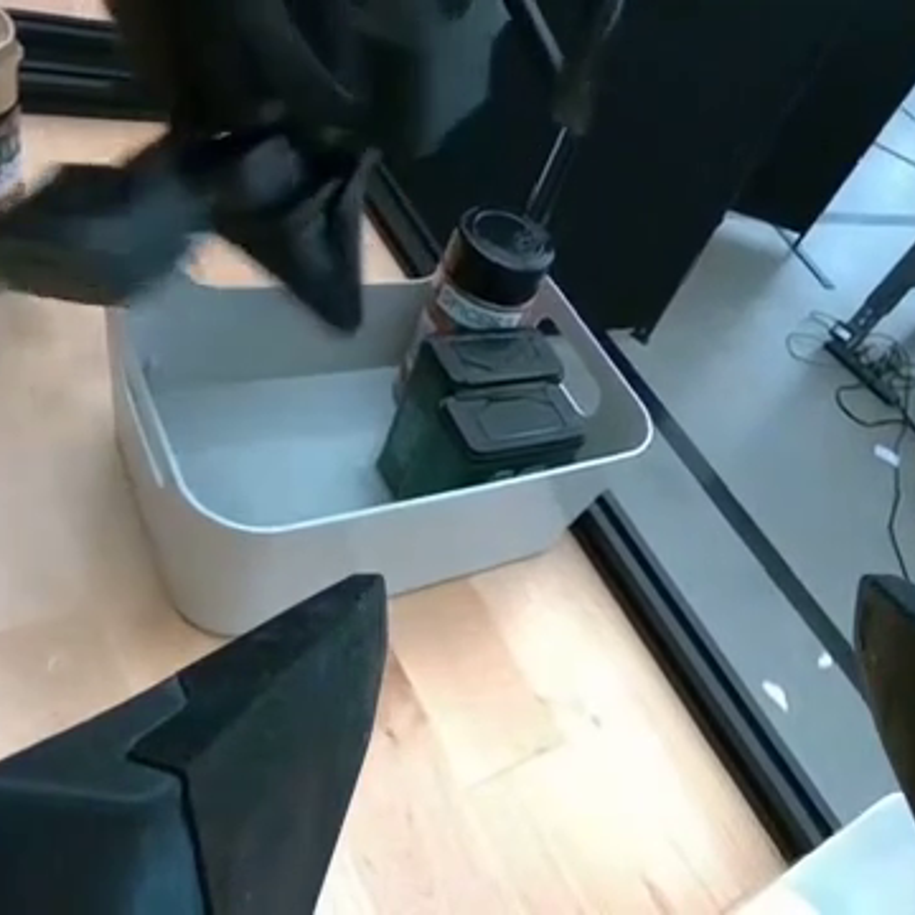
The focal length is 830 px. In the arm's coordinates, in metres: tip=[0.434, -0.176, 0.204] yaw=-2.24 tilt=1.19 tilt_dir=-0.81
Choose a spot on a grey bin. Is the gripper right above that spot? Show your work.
Grey bin: pixel (372, 446)
Going straight down, the gripper lands: below the picture
Error right in the picture: about -0.027 m
Error up in the picture: about 0.220 m
Picture right, in the arm's axes = (cos(yaw), sin(yaw)) = (cos(-2.24), sin(-2.24)) = (-0.620, -0.784)
Picture up, in the arm's axes = (-sin(yaw), cos(yaw)) = (0.784, -0.620)
Move = error right * picture right + error up * picture up = -0.027 * (-0.620, -0.784) + 0.220 * (0.784, -0.620) = (0.189, -0.115) m
Goal = tip + move = (0.434, -0.176) + (0.189, -0.115) = (0.623, -0.291) m
Length of the move = sqrt(0.189^2 + (-0.115)^2) = 0.221 m
Lined up (within 0.02 m)? 0.221 >= 0.02, so no
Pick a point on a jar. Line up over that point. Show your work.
Jar: pixel (491, 268)
Going straight down, the gripper lands: below the picture
Error right in the picture: about 0.000 m
Error up in the picture: about 0.234 m
Picture right, in the arm's axes = (cos(yaw), sin(yaw)) = (cos(-2.24), sin(-2.24)) = (-0.620, -0.784)
Picture up, in the arm's axes = (-sin(yaw), cos(yaw)) = (0.784, -0.620)
Move = error right * picture right + error up * picture up = 0.000 * (-0.620, -0.784) + 0.234 * (0.784, -0.620) = (0.183, -0.145) m
Goal = tip + move = (0.434, -0.176) + (0.183, -0.145) = (0.617, -0.321) m
Length of the move = sqrt(0.183^2 + (-0.145)^2) = 0.233 m
Lined up before the move (within 0.02 m)? 0.233 >= 0.02, so no
